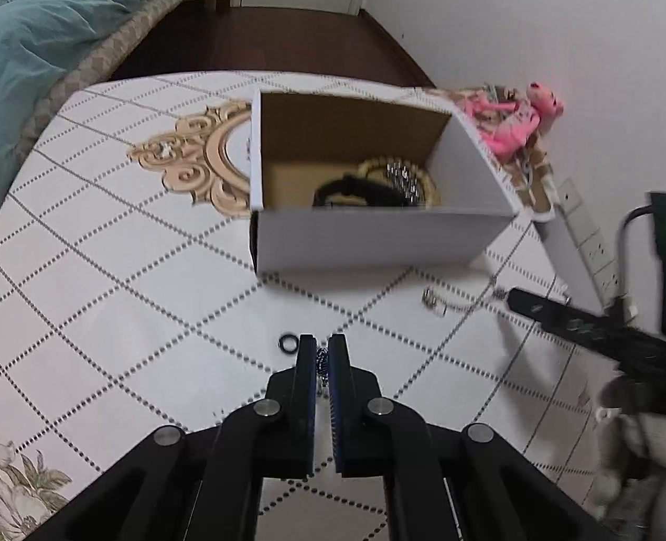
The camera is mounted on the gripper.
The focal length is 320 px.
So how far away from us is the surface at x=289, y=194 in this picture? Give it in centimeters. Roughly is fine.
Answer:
Approximately 26 cm
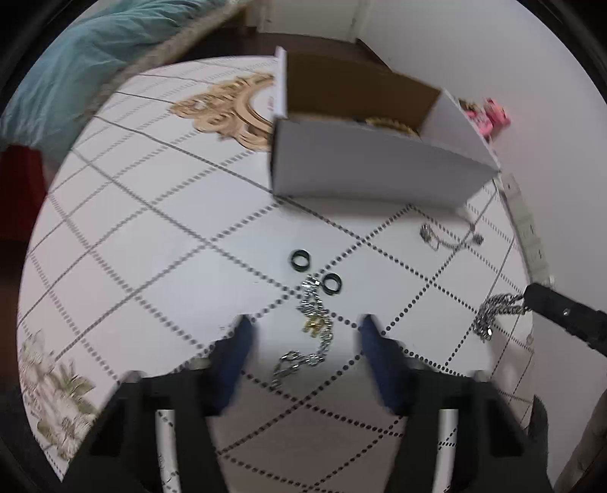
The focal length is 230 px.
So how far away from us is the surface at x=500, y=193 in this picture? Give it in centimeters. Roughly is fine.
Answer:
Approximately 24 cm
